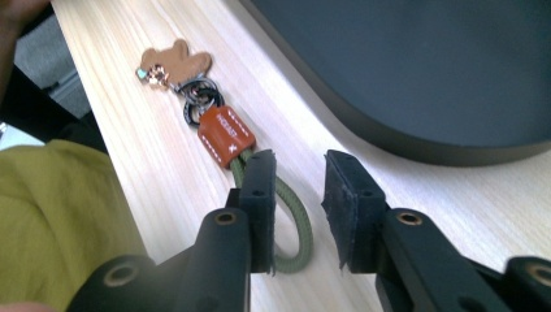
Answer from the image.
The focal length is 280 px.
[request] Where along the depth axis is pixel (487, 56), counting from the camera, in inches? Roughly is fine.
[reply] 6 inches
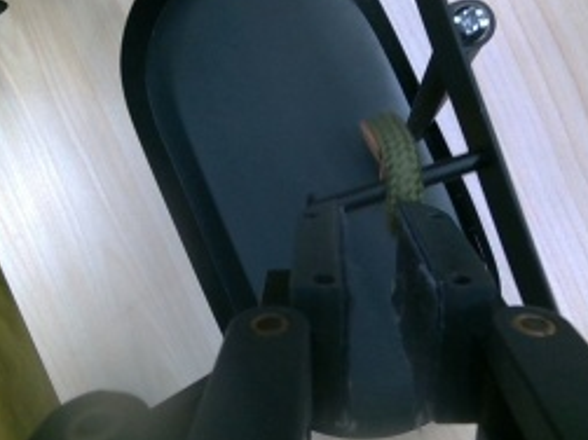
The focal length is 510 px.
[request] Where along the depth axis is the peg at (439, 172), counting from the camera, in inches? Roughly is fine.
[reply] 4 inches
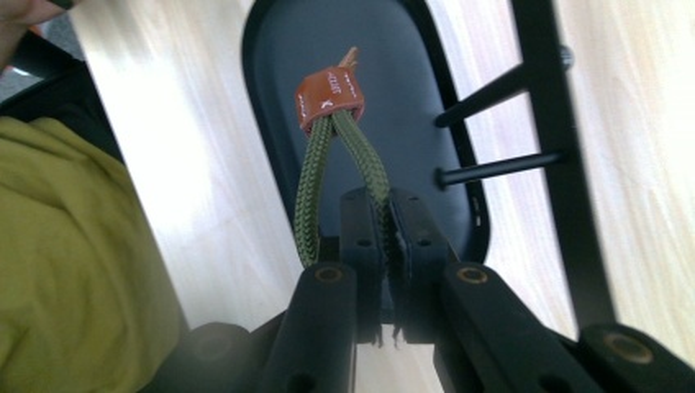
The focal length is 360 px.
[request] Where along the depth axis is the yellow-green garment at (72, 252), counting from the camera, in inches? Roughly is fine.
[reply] 14 inches
